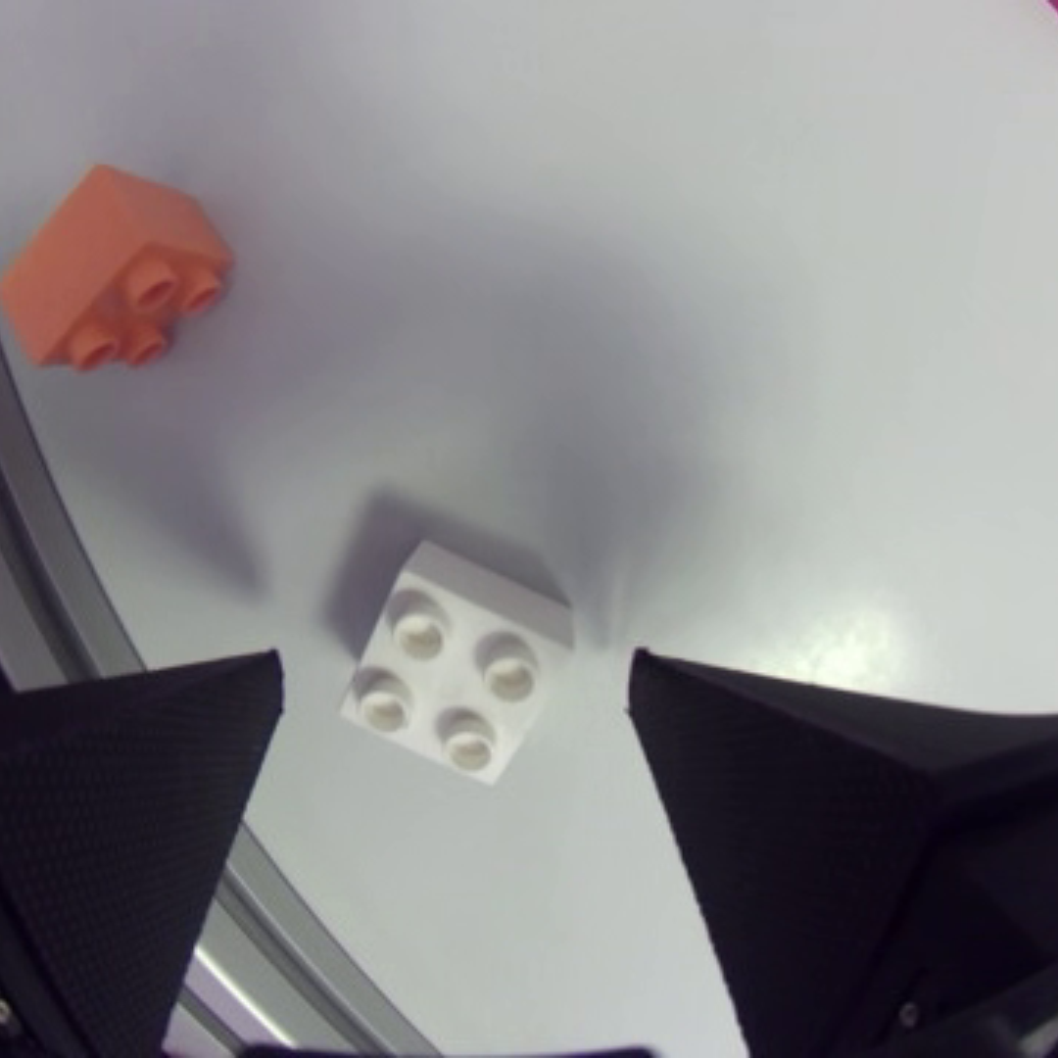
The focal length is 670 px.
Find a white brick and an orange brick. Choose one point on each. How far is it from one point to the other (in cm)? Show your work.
White brick: at (454, 662), depth ≈ 10.9 cm
Orange brick: at (116, 271), depth ≈ 9.0 cm
Offset in the image plane ≈ 8.2 cm
Depth offset = 10.9 - 9.0 = 1.9 cm
Total distance = √(offset in the image plane² + depth offset²) = √(8.2² + 1.9²) = 8.4 cm
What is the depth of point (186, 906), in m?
0.074
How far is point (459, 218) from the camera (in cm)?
11.2
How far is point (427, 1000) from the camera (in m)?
0.155
